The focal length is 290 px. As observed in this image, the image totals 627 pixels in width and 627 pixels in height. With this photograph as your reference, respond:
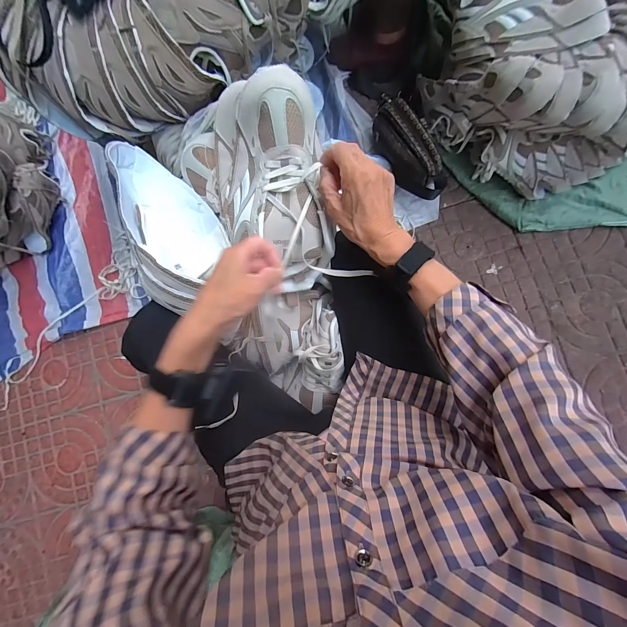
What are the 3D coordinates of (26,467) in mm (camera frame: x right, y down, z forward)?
(-822, 441, 840)

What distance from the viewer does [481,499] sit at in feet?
0.70

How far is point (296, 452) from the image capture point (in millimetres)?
347

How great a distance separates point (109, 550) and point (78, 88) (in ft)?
1.92

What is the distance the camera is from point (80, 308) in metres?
0.86

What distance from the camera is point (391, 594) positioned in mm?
179

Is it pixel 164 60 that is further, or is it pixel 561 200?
pixel 561 200

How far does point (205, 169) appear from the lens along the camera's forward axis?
17.86 inches

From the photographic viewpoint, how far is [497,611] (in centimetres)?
15.7

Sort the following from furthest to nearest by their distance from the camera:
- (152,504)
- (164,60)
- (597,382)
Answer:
(597,382)
(164,60)
(152,504)

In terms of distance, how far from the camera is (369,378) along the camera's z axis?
1.366 ft

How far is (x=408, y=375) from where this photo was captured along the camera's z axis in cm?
39.1

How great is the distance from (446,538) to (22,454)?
1.16 metres

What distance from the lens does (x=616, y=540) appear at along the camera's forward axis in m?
0.15

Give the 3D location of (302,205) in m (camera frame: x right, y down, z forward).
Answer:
(-0.014, -0.138, 0.376)

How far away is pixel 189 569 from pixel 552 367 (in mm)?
354

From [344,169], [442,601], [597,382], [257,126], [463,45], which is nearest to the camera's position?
[442,601]

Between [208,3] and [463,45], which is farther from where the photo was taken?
[463,45]

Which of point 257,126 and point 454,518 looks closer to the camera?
point 454,518

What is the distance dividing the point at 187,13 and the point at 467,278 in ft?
2.53

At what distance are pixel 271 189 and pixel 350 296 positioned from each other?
0.604 feet

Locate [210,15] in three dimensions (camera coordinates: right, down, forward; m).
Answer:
(-0.139, -0.405, 0.398)

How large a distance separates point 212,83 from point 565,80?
58.5cm
